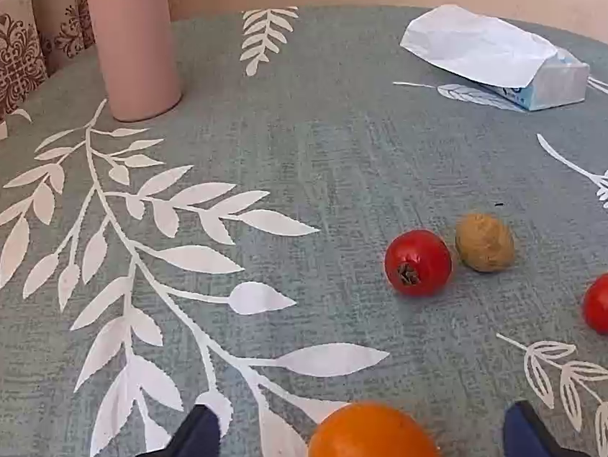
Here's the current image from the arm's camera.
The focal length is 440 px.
Input: Compare the large tomato @ column 419, row 262 with the tissue box @ column 559, row 83: which one is closer to the camera?
Output: The large tomato.
Input: Width of the large tomato @ column 419, row 262 please.
Output: Roughly 2.9 centimeters.
Input: Estimate the real-world distance between the large tomato @ column 419, row 262 and the tissue box @ column 559, row 83.
Output: Roughly 26.9 centimeters.
